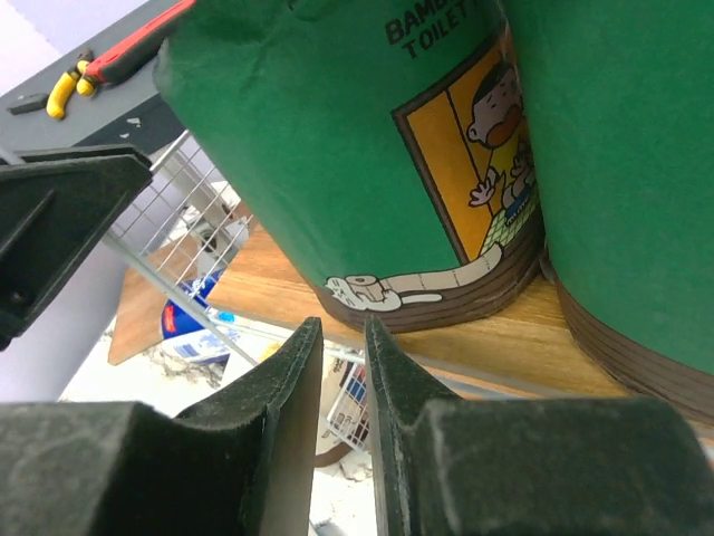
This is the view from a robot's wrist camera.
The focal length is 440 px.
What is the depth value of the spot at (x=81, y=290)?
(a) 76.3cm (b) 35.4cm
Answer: a
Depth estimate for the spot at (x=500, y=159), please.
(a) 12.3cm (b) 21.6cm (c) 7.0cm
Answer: a
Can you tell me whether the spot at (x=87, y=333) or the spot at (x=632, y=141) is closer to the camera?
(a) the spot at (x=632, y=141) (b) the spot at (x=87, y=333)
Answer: a
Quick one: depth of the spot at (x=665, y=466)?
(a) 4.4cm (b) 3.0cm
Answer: b
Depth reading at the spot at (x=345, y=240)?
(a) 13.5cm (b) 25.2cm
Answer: a
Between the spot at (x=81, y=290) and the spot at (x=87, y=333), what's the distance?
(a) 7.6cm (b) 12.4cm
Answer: a
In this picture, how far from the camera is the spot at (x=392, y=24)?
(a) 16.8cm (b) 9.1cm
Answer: b
